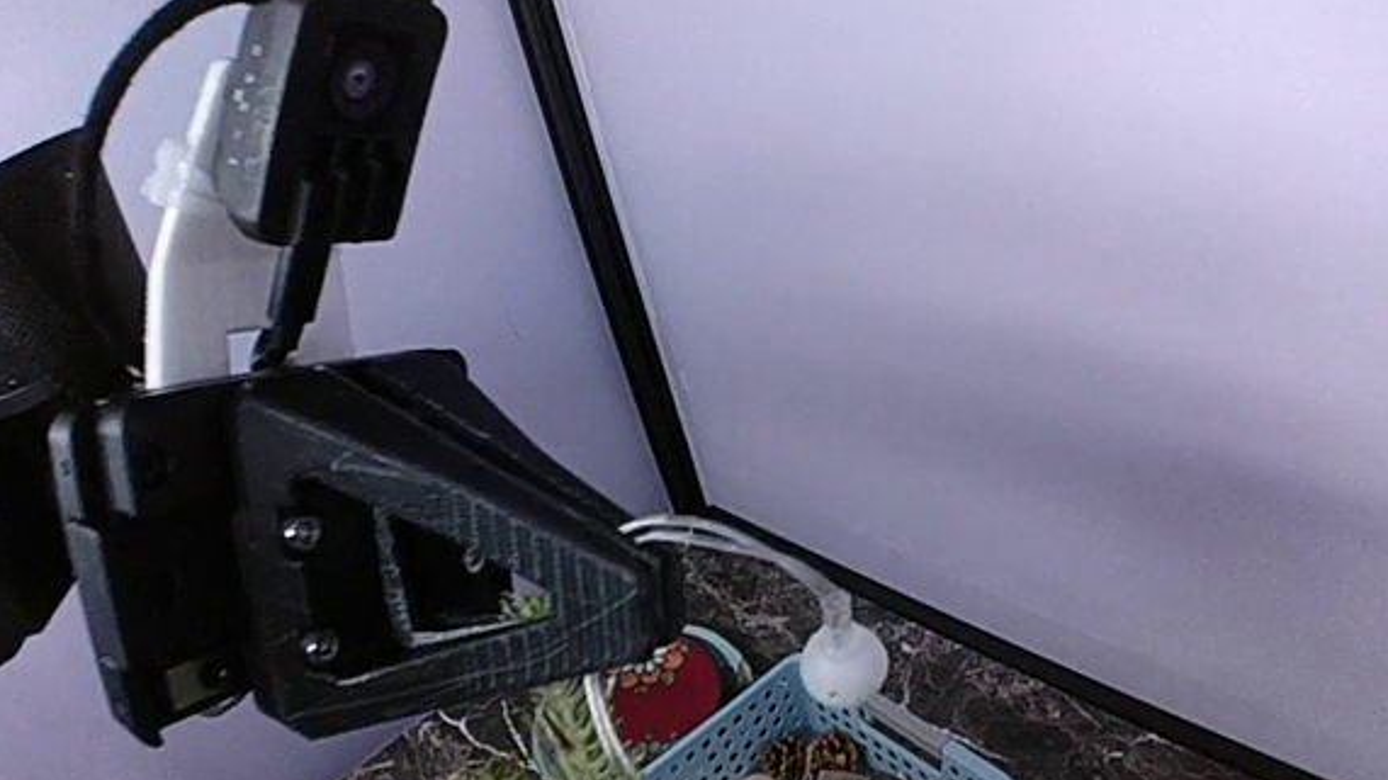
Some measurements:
Q: will need to grip the white bulb at pixel column 844, row 662, how wide is it
A: Approximately 1.6 centimeters
Q: From where this photo was taken, how far away is the blue basket at pixel column 703, row 769?
A: Approximately 57.5 centimeters
Q: Could you work out the distance between the blue basket at pixel column 703, row 769 and the white bulb at pixel column 844, row 662?
A: Approximately 48.0 centimeters
